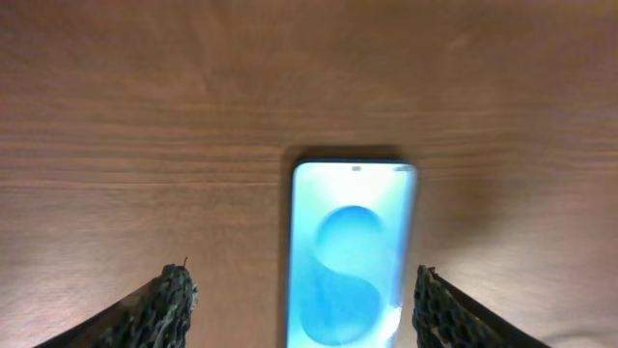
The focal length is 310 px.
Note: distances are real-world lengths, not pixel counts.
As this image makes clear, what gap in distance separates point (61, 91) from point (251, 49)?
8.8 cm

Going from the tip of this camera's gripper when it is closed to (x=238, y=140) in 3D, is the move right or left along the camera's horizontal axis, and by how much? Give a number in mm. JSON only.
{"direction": "left", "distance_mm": 35}

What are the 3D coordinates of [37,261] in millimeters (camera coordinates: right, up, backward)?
(-140, -45, -160)

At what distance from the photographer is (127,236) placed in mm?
164

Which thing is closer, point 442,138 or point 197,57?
point 197,57

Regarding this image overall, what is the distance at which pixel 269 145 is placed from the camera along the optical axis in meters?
0.164

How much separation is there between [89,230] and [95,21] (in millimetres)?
100

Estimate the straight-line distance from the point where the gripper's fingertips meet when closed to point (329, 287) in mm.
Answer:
97

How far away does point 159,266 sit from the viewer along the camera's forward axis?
0.172m

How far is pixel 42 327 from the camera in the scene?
0.170 meters

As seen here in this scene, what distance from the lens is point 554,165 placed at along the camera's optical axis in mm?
201

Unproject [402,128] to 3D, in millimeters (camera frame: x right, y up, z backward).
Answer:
(52, 26, -175)

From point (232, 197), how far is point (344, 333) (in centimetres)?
11.3

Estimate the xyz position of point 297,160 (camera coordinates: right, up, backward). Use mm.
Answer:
(-6, 7, -169)

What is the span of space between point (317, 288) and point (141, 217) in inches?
4.12

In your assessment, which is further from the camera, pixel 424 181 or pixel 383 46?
pixel 424 181

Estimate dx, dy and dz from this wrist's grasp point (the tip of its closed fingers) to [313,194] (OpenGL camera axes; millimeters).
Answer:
(3, 23, -71)

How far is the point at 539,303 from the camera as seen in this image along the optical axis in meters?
0.234

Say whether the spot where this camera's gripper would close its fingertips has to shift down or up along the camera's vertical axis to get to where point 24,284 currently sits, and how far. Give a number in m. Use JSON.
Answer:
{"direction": "down", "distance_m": 0.023}

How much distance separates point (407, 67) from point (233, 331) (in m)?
0.185

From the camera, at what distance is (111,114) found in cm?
14.7

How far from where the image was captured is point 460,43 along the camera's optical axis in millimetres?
167

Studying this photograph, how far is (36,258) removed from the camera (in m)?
0.159

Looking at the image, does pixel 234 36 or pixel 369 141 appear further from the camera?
pixel 369 141

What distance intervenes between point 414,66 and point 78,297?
22.0 cm
